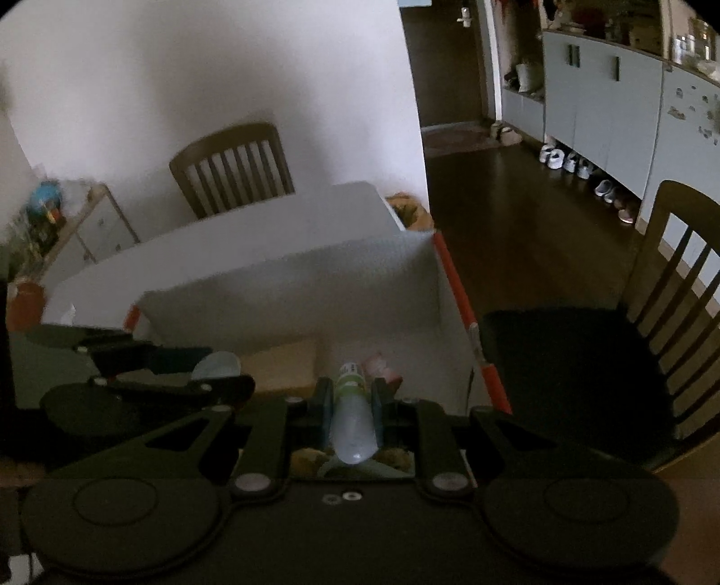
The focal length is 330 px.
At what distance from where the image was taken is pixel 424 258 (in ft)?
0.810

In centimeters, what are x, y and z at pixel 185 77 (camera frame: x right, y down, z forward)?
(-56.5, -78.1, 83.2)

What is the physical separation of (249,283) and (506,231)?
5.038ft

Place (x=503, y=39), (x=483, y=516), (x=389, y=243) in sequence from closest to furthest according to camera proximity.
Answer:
(x=483, y=516), (x=389, y=243), (x=503, y=39)

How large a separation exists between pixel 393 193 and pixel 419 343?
3.689 ft

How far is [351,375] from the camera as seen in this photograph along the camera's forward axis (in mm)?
136

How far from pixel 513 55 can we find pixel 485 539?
3002 millimetres

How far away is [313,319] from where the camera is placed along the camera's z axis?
286 millimetres

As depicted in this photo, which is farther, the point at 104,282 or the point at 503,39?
the point at 503,39

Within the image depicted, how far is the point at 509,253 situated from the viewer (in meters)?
1.395

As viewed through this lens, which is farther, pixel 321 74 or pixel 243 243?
pixel 321 74

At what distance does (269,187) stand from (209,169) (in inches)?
9.71

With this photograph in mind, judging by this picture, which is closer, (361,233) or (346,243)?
(346,243)

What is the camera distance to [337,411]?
0.375 feet

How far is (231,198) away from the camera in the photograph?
1.176 metres

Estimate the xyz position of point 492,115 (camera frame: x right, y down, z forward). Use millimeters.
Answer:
(1185, -1626, 2320)

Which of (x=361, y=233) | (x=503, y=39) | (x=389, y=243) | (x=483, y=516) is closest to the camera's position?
(x=483, y=516)

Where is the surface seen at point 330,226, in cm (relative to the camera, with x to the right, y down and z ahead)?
(-2.9, -11.2, 44.7)

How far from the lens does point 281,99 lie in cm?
96.7

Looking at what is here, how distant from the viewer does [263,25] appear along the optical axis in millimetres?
759

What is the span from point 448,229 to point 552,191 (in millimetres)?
771

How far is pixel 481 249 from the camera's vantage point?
1.452 meters

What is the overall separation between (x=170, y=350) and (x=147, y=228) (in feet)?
4.343
